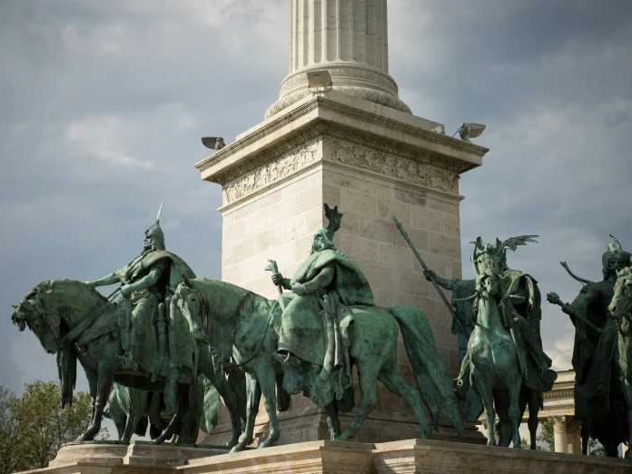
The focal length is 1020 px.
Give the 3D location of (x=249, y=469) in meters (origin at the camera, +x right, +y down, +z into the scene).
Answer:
(-0.88, 3.06, 13.38)

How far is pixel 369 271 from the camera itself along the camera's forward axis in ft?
57.1

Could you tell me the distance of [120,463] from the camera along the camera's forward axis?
586 inches

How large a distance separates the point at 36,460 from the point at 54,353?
2056cm

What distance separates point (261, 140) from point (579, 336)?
21.7 feet

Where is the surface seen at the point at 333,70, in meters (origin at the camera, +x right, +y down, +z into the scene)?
(0.34, -3.15, 19.22)

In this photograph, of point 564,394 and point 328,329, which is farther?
point 564,394

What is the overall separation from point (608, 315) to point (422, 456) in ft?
18.3

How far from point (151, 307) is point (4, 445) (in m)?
20.5

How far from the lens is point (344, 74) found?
62.8 ft

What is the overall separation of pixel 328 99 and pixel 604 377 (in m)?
6.52

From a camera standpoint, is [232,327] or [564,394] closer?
[232,327]

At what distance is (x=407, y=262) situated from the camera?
712 inches

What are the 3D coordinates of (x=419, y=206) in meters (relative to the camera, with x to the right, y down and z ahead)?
(1.89, -0.56, 18.62)

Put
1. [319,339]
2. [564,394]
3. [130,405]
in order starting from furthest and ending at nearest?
[564,394] > [130,405] > [319,339]

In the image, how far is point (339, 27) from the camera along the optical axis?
1963cm

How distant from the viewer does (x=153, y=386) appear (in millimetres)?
16625

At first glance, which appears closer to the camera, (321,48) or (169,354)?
(169,354)

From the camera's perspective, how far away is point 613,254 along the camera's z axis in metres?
17.3

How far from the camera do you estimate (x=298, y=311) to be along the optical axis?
14483mm

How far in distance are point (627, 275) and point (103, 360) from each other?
27.0ft

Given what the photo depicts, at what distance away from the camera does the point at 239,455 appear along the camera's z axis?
13.5m

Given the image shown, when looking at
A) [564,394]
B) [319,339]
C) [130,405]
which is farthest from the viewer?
[564,394]
